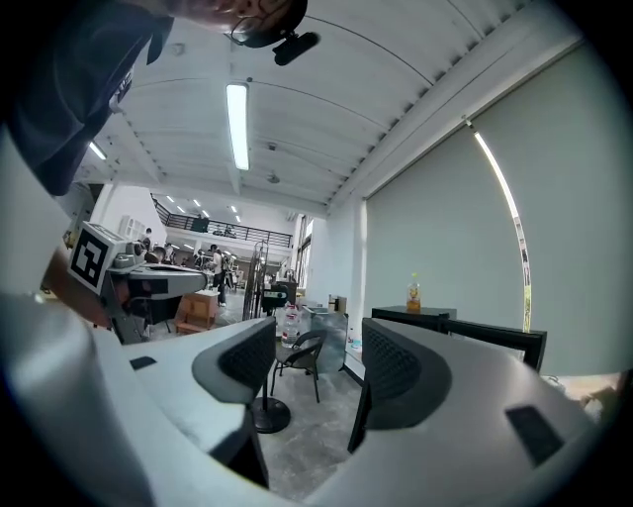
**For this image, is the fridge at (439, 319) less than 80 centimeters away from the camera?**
Yes.

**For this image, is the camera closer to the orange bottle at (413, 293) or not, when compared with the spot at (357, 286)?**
Yes.

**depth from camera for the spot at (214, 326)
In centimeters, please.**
232.0 centimeters.

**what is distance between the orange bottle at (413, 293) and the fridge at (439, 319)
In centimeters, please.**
30.1 centimeters.

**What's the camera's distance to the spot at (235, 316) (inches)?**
124.0 inches.

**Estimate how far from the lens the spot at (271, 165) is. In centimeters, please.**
251.1 centimeters.

